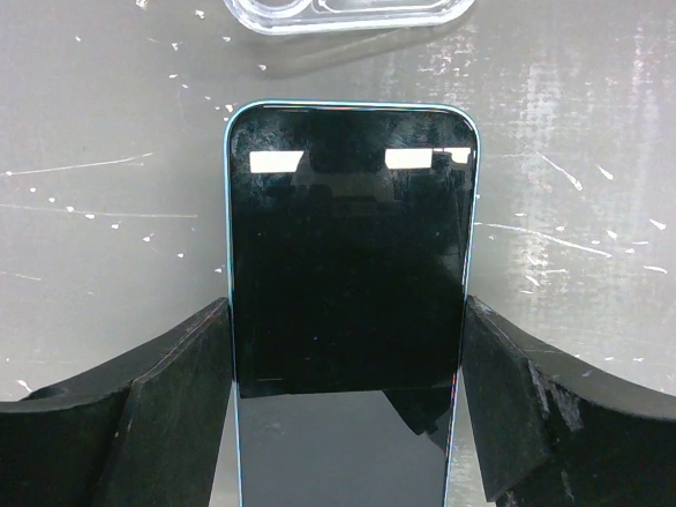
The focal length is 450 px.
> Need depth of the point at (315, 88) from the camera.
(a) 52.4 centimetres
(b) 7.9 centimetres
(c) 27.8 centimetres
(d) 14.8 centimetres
d
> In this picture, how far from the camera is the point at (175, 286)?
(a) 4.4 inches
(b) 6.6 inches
b
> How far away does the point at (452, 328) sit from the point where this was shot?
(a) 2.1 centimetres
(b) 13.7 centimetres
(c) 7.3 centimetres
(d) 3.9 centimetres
b
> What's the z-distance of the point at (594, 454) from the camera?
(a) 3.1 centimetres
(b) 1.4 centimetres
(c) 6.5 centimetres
c
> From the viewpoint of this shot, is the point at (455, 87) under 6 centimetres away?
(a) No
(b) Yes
a
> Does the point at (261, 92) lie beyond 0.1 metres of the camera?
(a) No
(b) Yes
b
